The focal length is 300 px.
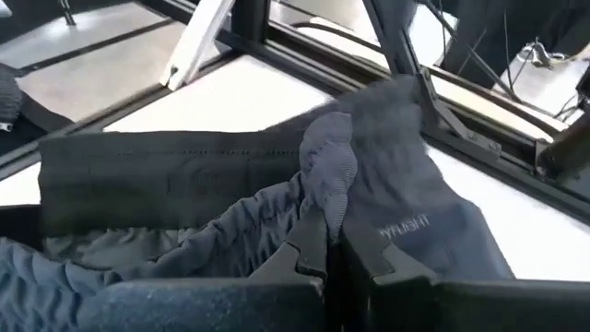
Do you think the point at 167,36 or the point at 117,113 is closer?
the point at 117,113

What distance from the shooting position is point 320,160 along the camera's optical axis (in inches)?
4.05

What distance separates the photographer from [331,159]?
10.2 centimetres

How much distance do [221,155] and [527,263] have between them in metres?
0.243

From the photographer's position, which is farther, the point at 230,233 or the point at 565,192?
the point at 565,192

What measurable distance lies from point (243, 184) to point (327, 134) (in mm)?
59

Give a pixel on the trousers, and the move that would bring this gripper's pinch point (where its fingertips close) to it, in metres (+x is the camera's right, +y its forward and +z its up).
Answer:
(330,180), offset (0.001, -0.012, 0.014)

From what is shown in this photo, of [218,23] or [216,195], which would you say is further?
[218,23]

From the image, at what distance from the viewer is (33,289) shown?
0.126 meters

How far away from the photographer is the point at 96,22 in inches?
74.79

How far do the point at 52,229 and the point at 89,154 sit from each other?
43mm

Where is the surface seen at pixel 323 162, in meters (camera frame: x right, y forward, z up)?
(0.010, 0.102, 0.002)

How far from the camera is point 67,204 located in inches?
5.63

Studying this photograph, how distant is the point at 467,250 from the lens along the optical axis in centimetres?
12.0

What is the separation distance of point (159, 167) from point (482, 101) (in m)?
0.351

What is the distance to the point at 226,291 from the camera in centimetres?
3.4

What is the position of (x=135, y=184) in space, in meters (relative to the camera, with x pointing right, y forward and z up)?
(-0.078, 0.145, -0.009)

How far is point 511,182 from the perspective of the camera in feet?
0.898
